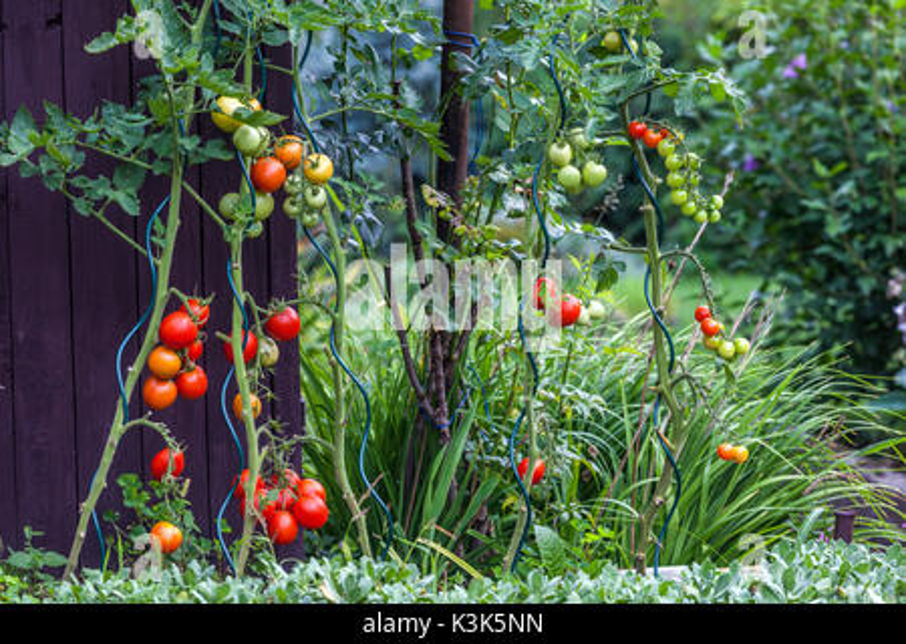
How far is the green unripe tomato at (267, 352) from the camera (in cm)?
507.9
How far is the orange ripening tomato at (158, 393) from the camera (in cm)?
496.3
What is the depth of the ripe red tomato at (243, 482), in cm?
507.5
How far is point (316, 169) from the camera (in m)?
4.981
